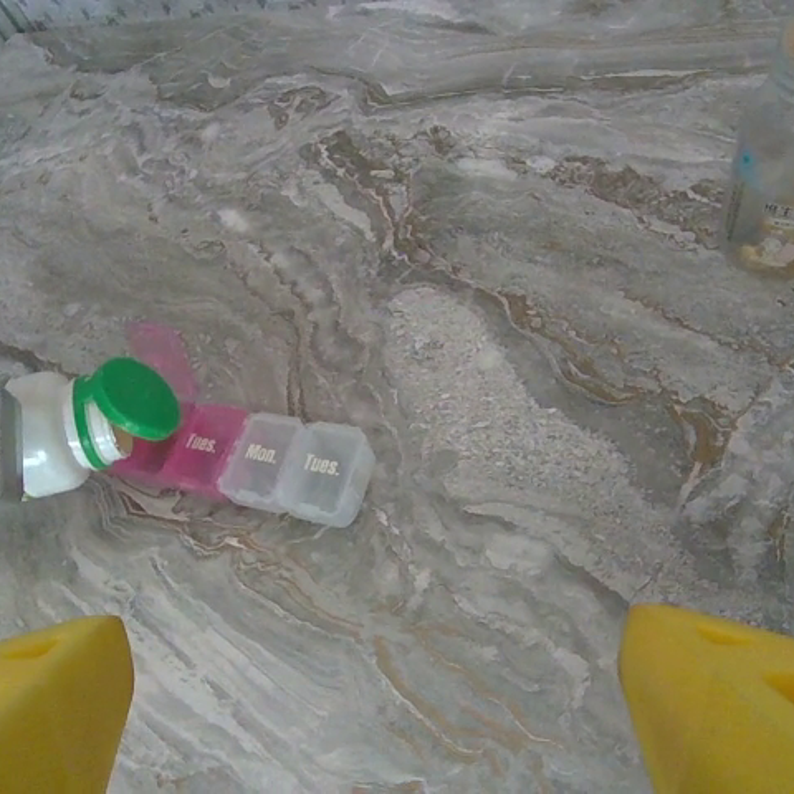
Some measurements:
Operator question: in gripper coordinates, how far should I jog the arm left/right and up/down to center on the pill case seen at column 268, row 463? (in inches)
1.6 inches to the left; 2.7 inches down
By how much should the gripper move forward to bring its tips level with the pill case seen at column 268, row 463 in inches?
~6.4 inches
